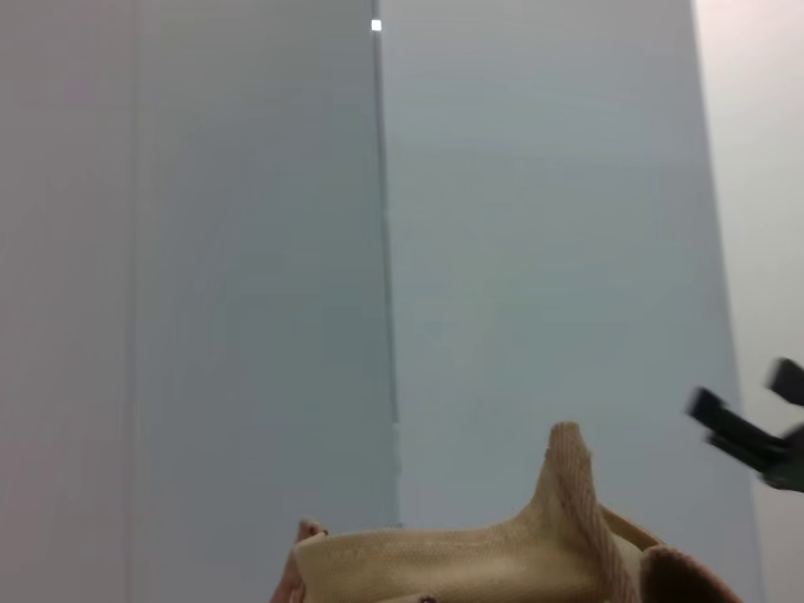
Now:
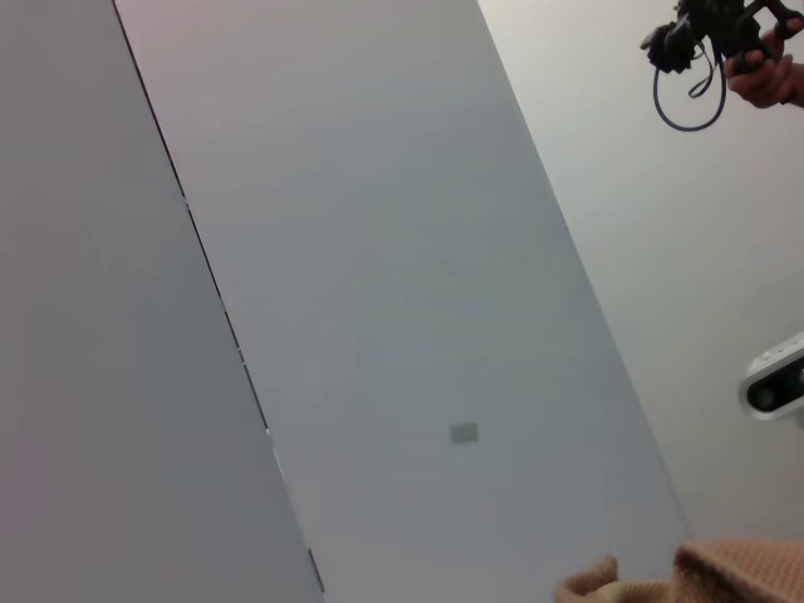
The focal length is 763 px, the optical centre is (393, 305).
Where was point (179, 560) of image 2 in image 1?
[299, 485]
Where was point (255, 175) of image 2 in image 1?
[449, 183]
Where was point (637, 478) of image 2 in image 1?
[732, 564]
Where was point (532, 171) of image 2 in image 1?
[708, 244]
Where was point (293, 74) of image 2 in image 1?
[508, 103]
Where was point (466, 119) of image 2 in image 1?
[658, 180]
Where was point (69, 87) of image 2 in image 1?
[321, 71]
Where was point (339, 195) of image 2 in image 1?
[518, 219]
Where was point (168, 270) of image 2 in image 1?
[355, 244]
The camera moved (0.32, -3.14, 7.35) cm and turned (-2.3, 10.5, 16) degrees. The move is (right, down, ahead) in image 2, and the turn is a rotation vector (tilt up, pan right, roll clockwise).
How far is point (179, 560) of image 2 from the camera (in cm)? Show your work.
Match in image 1: (299, 485)
Lens distortion: small
Without the rotation = (299, 485) rotated by (2.3, -10.5, -16) degrees = (207, 498)
Disparity in y = 498 - 560 = -62 px
Pixels from centre = 498 - 305 = 193 px
Depth = (focal length * move down - pixels from centre * move ahead) / disparity = (763 * (-3.14) - 193 * 7.35) / (-62) = (-2395.82 - 1418.55) / (-62) = -3814.37 / (-62) = 61.5 cm
